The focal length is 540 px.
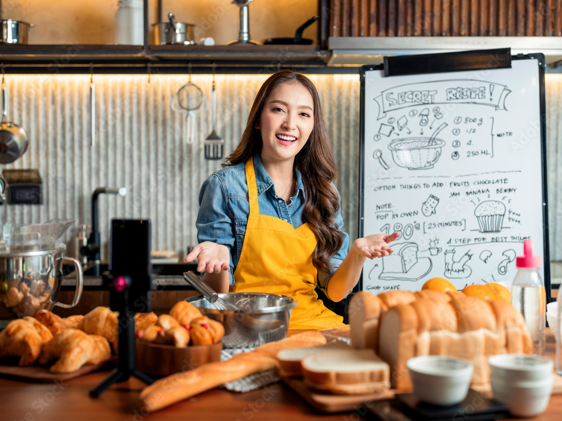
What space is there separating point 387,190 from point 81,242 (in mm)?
1902

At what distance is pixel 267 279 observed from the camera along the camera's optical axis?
6.02ft

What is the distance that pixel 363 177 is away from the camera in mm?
2628

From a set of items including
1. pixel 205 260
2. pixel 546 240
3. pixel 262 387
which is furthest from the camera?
pixel 546 240

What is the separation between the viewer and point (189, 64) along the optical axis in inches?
127

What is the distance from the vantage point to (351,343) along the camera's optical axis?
1.17m

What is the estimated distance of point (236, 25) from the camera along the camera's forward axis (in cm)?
335

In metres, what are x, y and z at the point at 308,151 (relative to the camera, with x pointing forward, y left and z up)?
(2.05, -0.10, 0.22)

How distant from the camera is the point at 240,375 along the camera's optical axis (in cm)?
103

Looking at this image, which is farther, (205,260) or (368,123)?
(368,123)

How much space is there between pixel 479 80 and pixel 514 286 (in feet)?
5.43

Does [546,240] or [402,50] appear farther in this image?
[402,50]

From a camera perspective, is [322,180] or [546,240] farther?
[546,240]

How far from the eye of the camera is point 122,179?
135 inches

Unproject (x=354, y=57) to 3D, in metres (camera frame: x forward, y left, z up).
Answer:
(2.98, -0.40, 0.84)

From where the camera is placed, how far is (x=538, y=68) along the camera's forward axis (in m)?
2.52

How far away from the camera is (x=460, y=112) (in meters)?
2.59

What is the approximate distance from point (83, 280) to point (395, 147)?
1836mm

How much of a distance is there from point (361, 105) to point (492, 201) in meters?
0.77

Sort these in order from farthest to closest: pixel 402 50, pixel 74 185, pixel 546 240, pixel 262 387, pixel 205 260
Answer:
pixel 74 185 → pixel 402 50 → pixel 546 240 → pixel 205 260 → pixel 262 387

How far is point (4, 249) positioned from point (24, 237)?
0.06 meters

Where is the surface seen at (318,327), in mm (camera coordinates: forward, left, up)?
(1728, -119, -373)

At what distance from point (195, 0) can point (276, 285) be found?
2209mm
